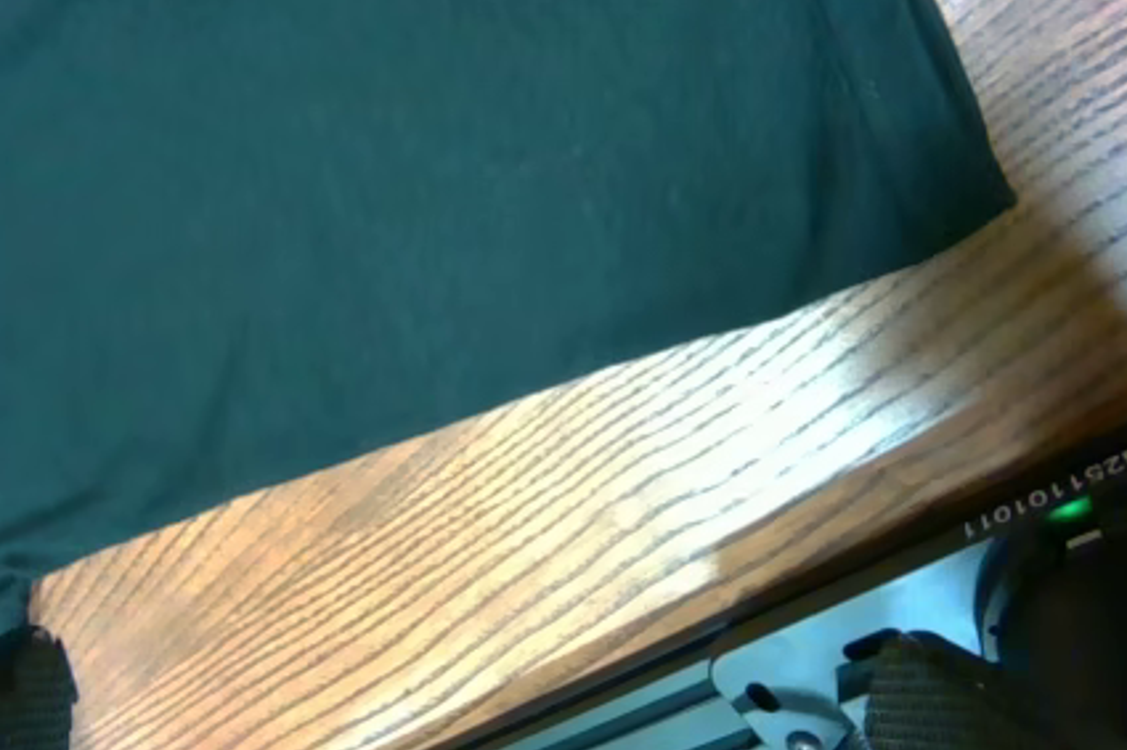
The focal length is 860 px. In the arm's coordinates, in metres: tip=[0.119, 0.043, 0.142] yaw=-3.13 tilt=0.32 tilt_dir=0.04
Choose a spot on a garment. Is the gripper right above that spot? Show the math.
Garment: pixel (163, 186)
Where the gripper would land: (659, 259)
Error right in the image ≈ -0.158 m
Error up in the image ≈ 0.006 m
Image right, in the arm's axes = (cos(yaw), sin(yaw)) = (cos(-3.13), sin(-3.13)) = (-1.000, -0.012)
Image up, in the arm's axes = (-sin(yaw), cos(yaw)) = (0.012, -1.000)
Move = error right × image right + error up × image up = -0.158 × (-1.000, -0.012) + 0.006 × (0.012, -1.000) = (0.158, -0.004) m
New position = tip + move = (0.119, 0.043) + (0.158, -0.004) = (0.277, 0.039) m
Length of the move = √(0.158² + (-0.004)²) = 0.158 m
Lined up (within 0.02 m)? 0.158 ≥ 0.02, so no
